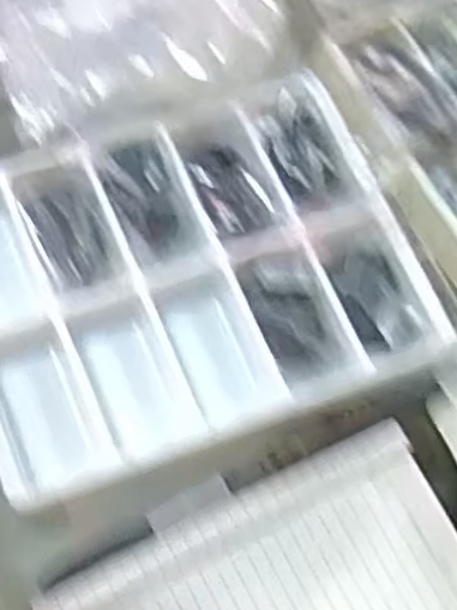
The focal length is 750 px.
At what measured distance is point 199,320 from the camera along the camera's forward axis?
388 mm

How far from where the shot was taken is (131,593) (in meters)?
0.33

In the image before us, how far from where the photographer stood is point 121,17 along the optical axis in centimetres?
43.5

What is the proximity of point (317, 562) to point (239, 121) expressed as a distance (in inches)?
9.20

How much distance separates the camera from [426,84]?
0.46 meters

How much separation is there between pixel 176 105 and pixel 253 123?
43 mm

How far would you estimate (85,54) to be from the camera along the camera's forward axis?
43.0cm

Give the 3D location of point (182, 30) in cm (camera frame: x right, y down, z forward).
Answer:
(-2.7, -14.4, 43.2)

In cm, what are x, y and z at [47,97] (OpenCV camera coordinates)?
(-9.9, -11.0, 42.2)

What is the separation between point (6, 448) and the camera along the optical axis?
0.33 m

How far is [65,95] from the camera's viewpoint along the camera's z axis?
0.42 meters

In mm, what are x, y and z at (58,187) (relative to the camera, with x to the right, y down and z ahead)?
(-89, -59, 398)

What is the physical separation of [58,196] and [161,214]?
0.178 feet

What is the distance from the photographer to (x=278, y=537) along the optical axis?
0.35 meters

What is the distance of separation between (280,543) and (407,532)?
6.4 centimetres

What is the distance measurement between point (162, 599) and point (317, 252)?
191mm

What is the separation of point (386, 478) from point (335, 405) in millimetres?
43

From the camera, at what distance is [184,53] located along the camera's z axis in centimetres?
43.1
